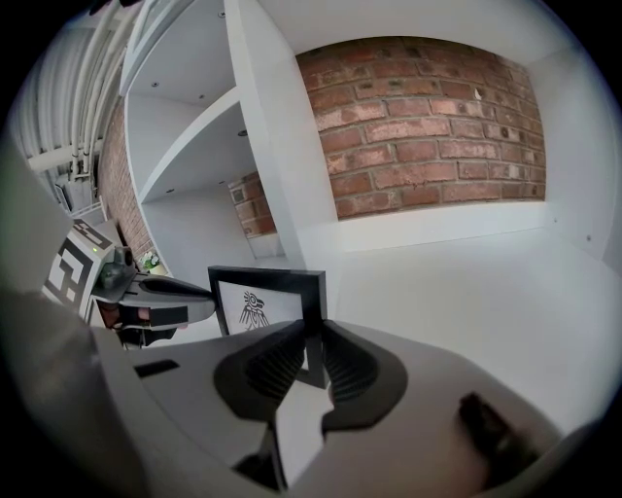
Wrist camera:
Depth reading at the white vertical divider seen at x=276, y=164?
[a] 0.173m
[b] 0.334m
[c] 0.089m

c

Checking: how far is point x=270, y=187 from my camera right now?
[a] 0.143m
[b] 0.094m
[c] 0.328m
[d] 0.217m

b

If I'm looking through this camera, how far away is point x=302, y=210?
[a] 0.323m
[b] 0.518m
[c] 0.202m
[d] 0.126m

d

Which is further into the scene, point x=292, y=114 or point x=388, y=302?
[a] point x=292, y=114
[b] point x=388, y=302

b

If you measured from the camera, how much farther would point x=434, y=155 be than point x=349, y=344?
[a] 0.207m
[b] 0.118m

a

